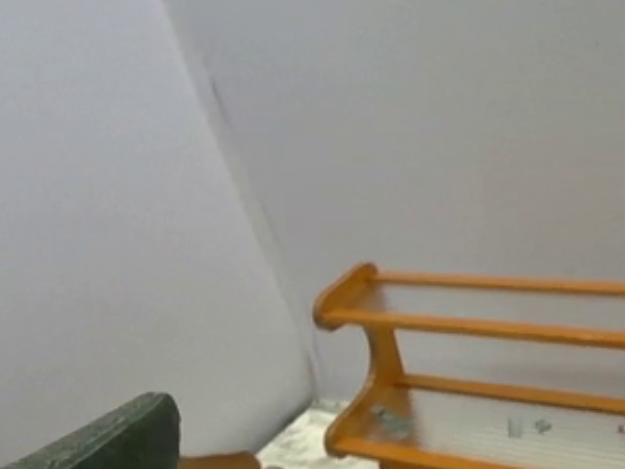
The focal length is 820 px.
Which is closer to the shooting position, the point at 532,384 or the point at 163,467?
the point at 163,467

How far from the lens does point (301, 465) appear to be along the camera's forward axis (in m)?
1.116

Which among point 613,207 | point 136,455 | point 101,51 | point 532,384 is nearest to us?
point 136,455

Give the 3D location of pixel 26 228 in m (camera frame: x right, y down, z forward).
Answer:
(-0.310, -0.004, 0.969)

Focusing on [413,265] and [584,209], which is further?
[413,265]

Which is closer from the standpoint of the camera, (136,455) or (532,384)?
(136,455)

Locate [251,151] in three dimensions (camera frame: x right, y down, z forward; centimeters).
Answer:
(-7.8, -11.0, 114.5)

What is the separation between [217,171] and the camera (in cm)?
115.5

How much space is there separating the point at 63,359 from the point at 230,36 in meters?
0.438

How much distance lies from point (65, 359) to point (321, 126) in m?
0.409

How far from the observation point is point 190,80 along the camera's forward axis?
3.672 ft

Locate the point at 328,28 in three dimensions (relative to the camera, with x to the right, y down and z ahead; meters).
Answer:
(0.021, -0.232, 0.960)

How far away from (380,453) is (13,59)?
0.574 m

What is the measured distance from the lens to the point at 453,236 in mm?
975

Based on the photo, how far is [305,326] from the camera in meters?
1.249

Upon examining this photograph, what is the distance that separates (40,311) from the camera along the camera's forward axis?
98.2 cm

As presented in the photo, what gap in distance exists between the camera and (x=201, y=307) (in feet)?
3.736

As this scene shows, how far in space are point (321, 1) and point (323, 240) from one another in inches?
12.72

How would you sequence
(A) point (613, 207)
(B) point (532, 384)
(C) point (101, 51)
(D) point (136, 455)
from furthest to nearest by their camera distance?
(C) point (101, 51), (B) point (532, 384), (A) point (613, 207), (D) point (136, 455)

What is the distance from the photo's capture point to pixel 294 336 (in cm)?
126.5

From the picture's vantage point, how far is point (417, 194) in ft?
3.226

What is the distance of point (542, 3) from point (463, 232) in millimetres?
288

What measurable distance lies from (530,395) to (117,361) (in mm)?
511
